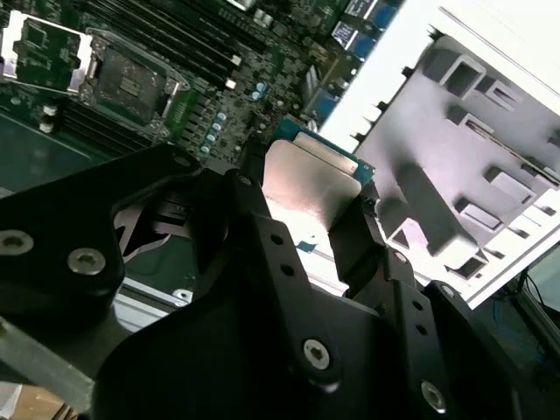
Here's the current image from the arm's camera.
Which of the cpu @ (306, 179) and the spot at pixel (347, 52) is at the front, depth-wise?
Pretty sure it's the cpu @ (306, 179).
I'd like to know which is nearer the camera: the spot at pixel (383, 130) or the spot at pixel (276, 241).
The spot at pixel (276, 241) is closest.
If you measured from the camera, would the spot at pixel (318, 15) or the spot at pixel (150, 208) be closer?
The spot at pixel (150, 208) is closest.
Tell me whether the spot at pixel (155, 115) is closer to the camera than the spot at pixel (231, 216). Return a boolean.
false
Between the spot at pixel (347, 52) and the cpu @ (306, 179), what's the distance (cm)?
Somewhere around 12.0 cm.
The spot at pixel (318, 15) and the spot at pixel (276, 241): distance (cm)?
About 28.3 cm.
